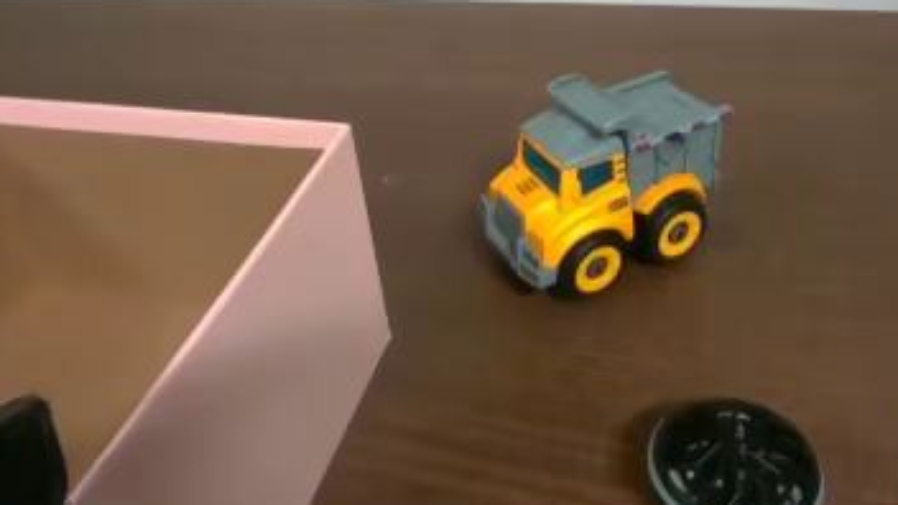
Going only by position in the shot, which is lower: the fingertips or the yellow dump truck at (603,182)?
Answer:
the fingertips
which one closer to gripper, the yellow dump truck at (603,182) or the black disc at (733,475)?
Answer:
black disc
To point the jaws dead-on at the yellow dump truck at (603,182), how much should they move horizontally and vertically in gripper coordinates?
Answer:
right by 5.6 cm, then down by 8.5 cm
